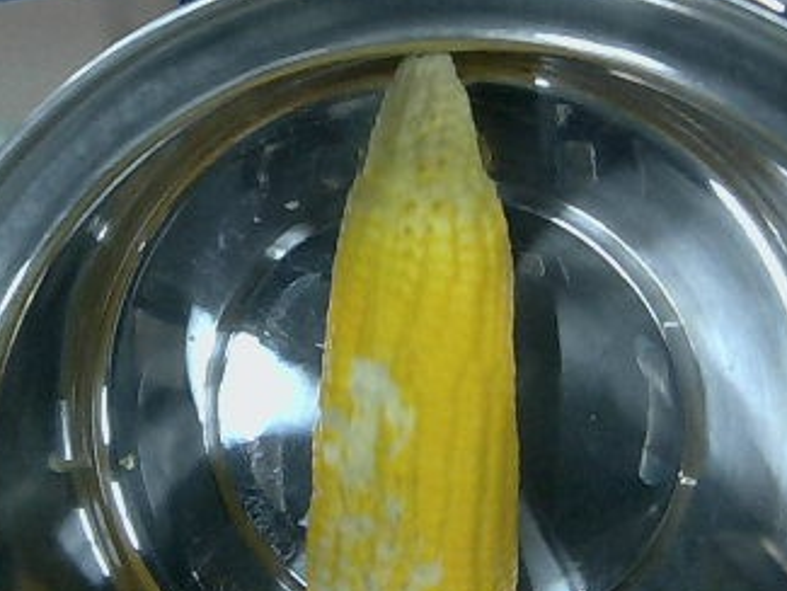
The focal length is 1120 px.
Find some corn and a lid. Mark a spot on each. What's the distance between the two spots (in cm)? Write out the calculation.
Corn: pixel (412, 517), depth ≈ 24.0 cm
Lid: pixel (773, 279), depth ≈ 26.6 cm
Difference in the image plane ≈ 10.1 cm
Depth difference = 26.6 - 24.0 = 2.6 cm
Straight-line distance = sqrt(difference in the image plane^2 + depth difference^2) = sqrt(10.1^2 + 2.6^2) = 10.4 cm
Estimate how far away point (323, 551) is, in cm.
25.3
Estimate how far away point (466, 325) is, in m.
0.23
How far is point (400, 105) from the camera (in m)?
0.23
